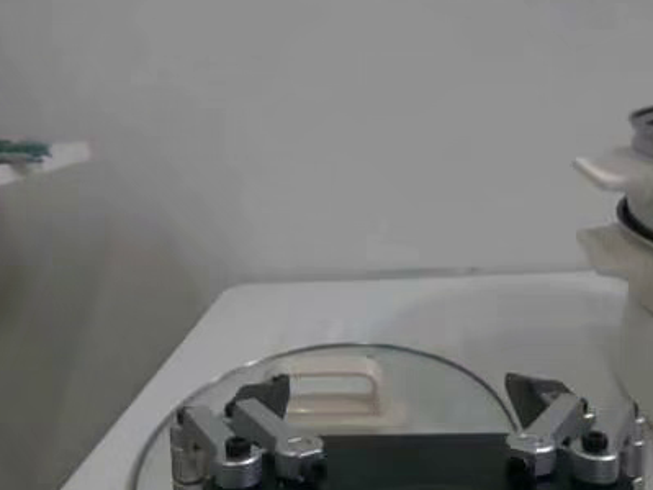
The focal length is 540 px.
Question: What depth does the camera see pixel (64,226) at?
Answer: Somewhere near 763 mm.

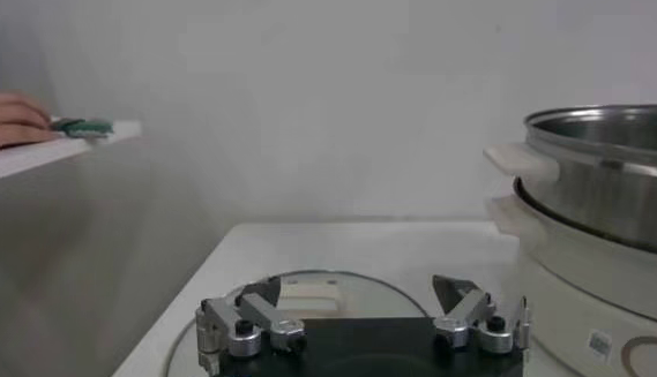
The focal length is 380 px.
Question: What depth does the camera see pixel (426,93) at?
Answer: Somewhere near 626 mm.

